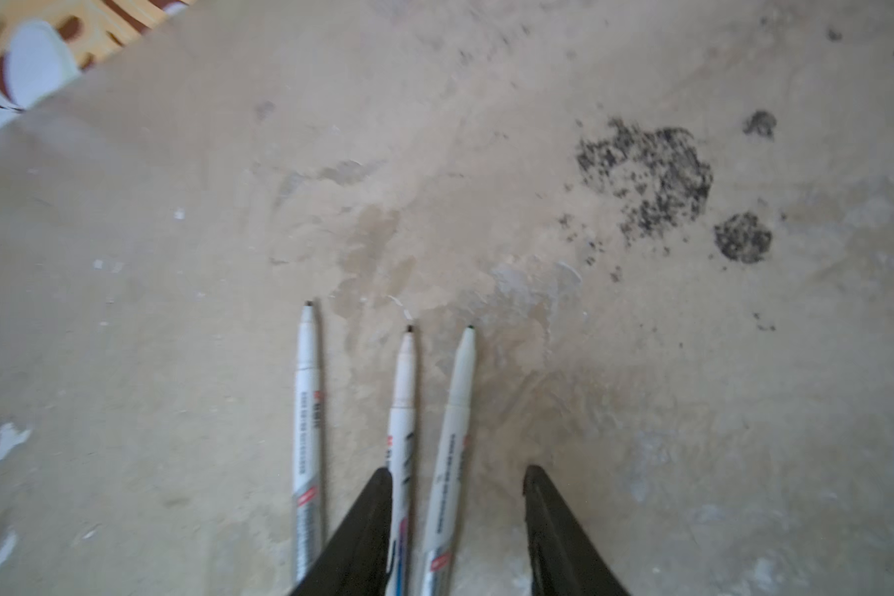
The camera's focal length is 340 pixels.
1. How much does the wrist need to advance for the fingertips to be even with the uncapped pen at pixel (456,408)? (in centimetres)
4.0 cm
